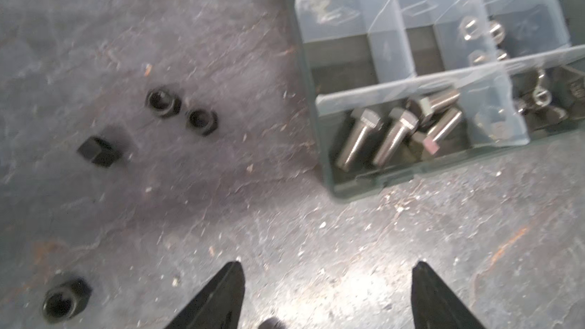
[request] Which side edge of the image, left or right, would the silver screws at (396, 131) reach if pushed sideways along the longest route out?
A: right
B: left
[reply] B
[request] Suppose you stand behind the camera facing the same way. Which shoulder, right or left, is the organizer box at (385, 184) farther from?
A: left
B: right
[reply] A
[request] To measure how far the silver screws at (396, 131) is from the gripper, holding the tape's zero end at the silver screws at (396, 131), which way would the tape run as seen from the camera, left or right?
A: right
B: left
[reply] B
